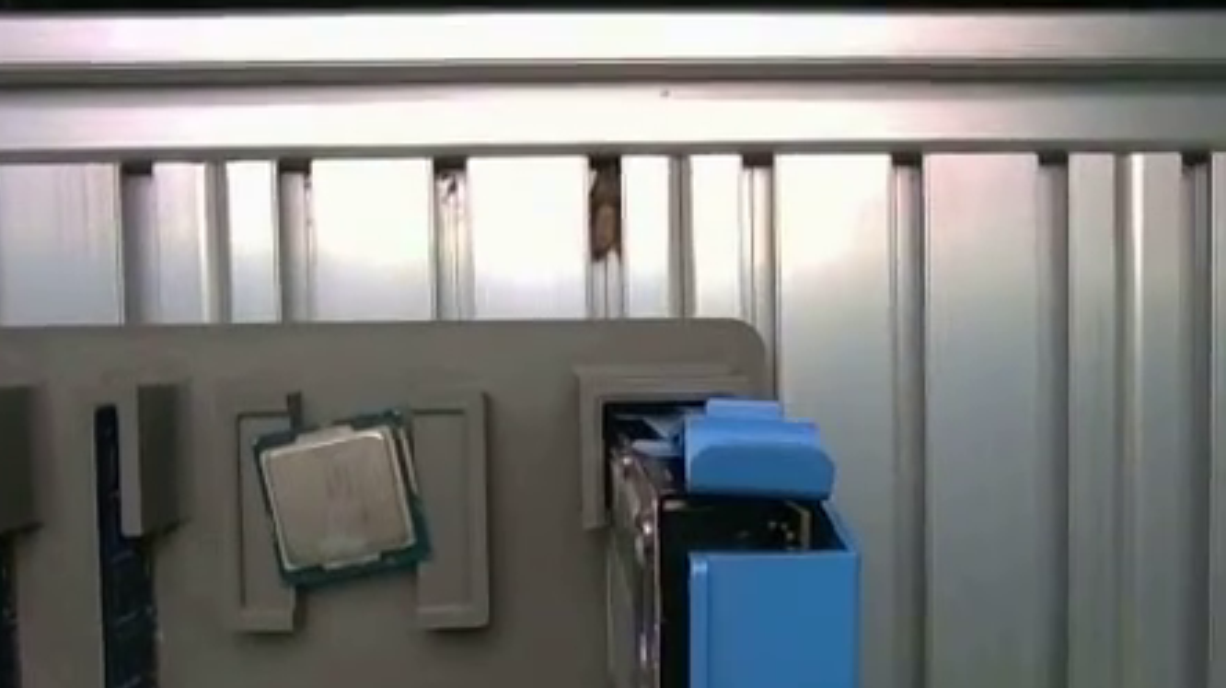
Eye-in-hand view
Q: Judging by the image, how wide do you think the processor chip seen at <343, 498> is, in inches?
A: 1.4 inches
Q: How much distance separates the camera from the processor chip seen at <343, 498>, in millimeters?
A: 263 millimeters
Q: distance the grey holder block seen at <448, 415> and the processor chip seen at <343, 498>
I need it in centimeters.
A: 3.2 centimeters
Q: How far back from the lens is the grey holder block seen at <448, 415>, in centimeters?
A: 26.8 centimeters
